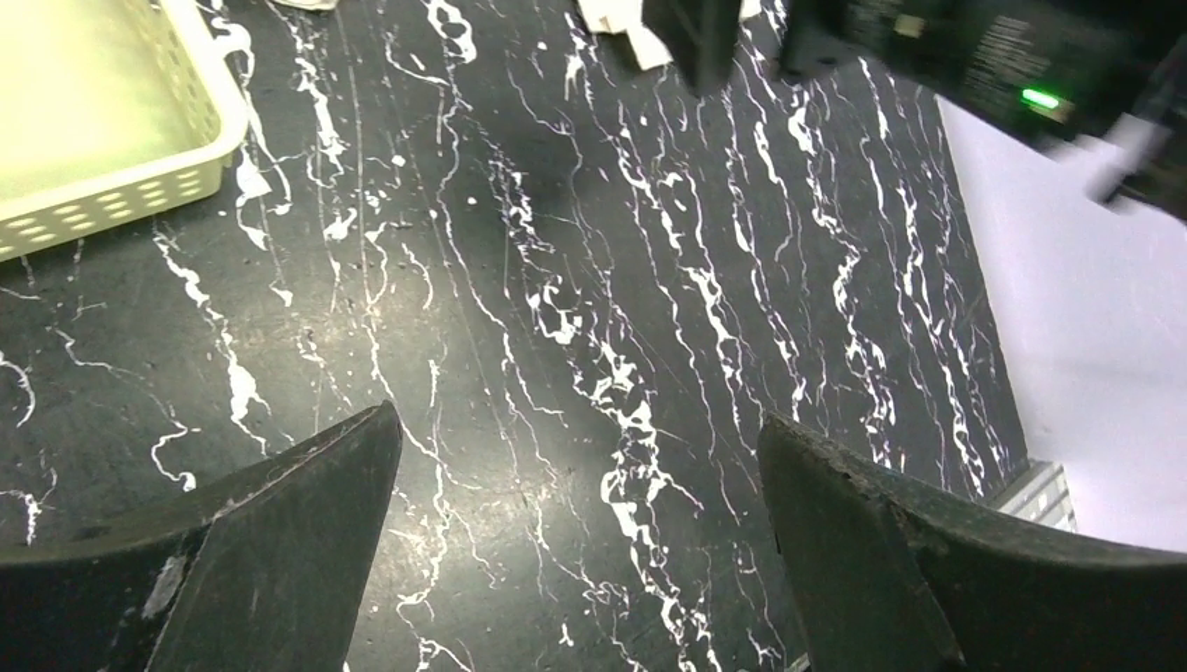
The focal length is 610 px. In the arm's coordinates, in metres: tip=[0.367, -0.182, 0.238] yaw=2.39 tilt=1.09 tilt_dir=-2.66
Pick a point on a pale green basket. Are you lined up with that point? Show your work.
Pale green basket: pixel (121, 104)
Spot straight below the gripper: (374, 414)
Error right in the image ≈ -0.125 m
Error up in the image ≈ 0.149 m
Image right, in the arm's axes = (cos(yaw), sin(yaw)) = (cos(2.39), sin(2.39)) = (-0.731, 0.683)
Image up, in the arm's axes = (-sin(yaw), cos(yaw)) = (-0.683, -0.731)
Move = error right · image right + error up · image up = -0.125 · (-0.731, 0.683) + 0.149 · (-0.683, -0.731) = (-0.010, -0.194) m
Target = tip + move = (0.367, -0.182) + (-0.010, -0.194) = (0.357, -0.376) m
Distance to move = √((-0.010)² + (-0.194)²) = 0.194 m
Lined up (within 0.02 m)? 0.194 ≥ 0.02, so no
